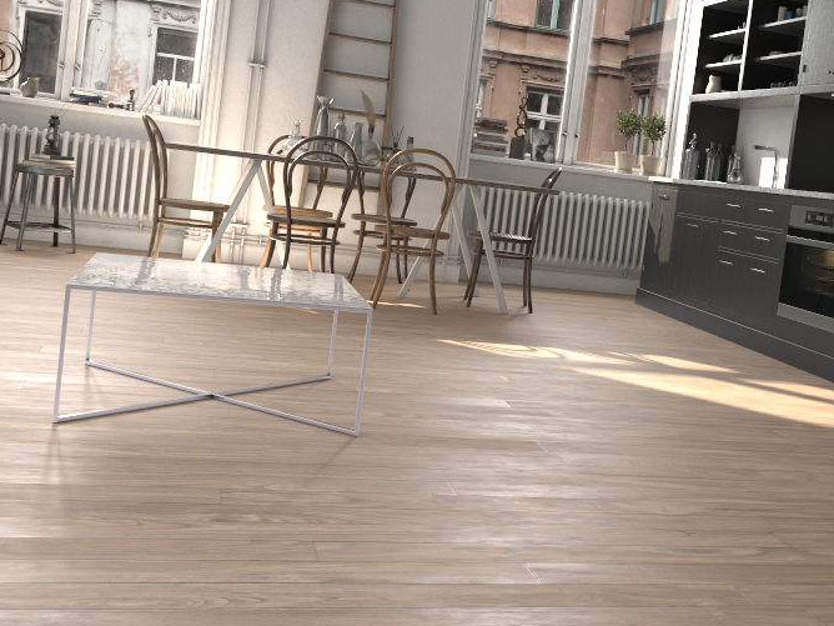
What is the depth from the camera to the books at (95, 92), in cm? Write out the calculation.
Edge pixels: (71, 91), (115, 93)
Actual size parallel to the image plane ≈ 30.1 cm
Size in the image = √((115 − 71)² + (93 − 91)²) = 44 px
Focal length ≈ 1110 px
Distance from the camera = focal length × actual size ÷ size in the image = 1110 × 30.1 ÷ 44 = 759.3 cm
